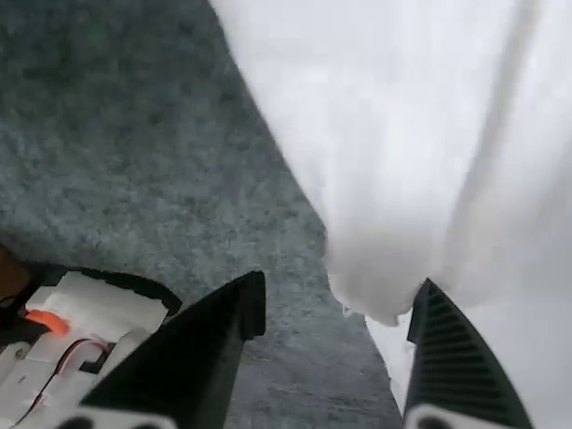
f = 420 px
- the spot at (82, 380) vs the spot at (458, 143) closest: The spot at (458, 143).
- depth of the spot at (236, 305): 11.6 cm.
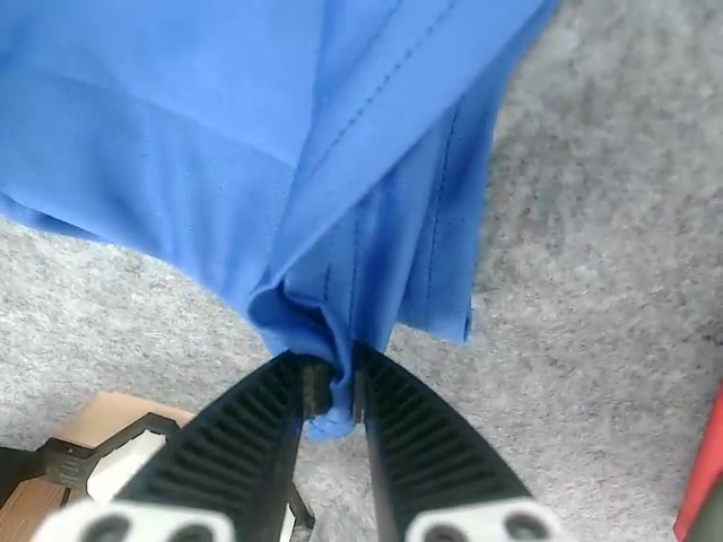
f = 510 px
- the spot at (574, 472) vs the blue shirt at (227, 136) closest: The blue shirt at (227, 136).
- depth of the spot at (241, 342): 20.7 cm.
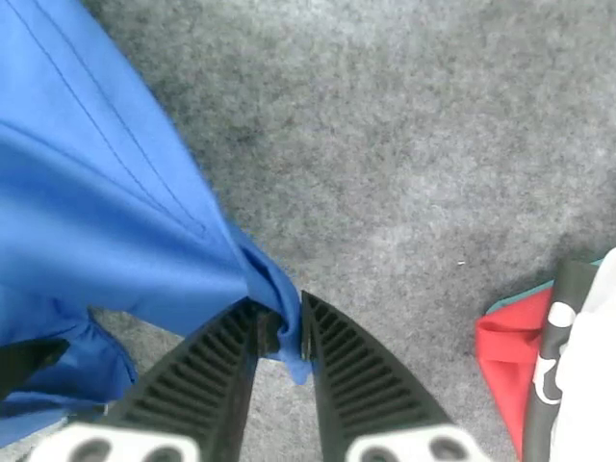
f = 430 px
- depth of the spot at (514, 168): 17.8 cm.
